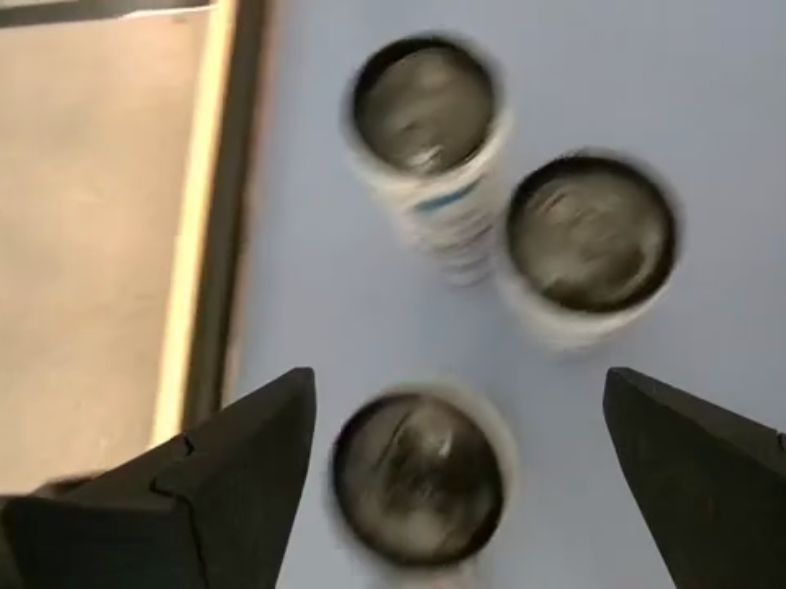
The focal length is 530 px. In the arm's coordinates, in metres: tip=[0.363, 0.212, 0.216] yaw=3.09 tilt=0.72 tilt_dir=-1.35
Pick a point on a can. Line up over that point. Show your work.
Can: pixel (423, 488)
Going straight down, the gripper lands at: (485, 417)
Error right in the image: about -0.018 m
Error up in the image: about -0.020 m
Image right, in the arm's axes = (cos(yaw), sin(yaw)) = (cos(3.09), sin(3.09)) = (-0.999, 0.052)
Image up, in the arm's axes = (-sin(yaw), cos(yaw)) = (-0.052, -0.999)
Move = error right * image right + error up * image up = -0.018 * (-0.999, 0.052) + (-0.020) * (-0.052, -0.999) = (0.019, 0.019) m
New position = tip + move = (0.363, 0.212) + (0.019, 0.019) = (0.382, 0.231) m
Length of the move = sqrt(0.019^2 + 0.019^2) = 0.027 m
Lined up before the move (within 0.02 m)? 0.027 >= 0.02, so no
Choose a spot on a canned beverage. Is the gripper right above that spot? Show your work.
Canned beverage: pixel (426, 116)
Going straight down, the gripper lands at: (485, 417)
Error right in the image: about -0.013 m
Error up in the image: about 0.097 m
Image right, in the arm's axes = (cos(yaw), sin(yaw)) = (cos(3.09), sin(3.09)) = (-0.999, 0.052)
Image up, in the arm's axes = (-sin(yaw), cos(yaw)) = (-0.052, -0.999)
Move = error right * image right + error up * image up = -0.013 * (-0.999, 0.052) + 0.097 * (-0.052, -0.999) = (0.008, -0.098) m
New position = tip + move = (0.363, 0.212) + (0.008, -0.098) = (0.371, 0.114) m
Length of the move = sqrt(0.008^2 + (-0.098)^2) = 0.098 m
Lined up (within 0.02 m)? 0.098 >= 0.02, so no
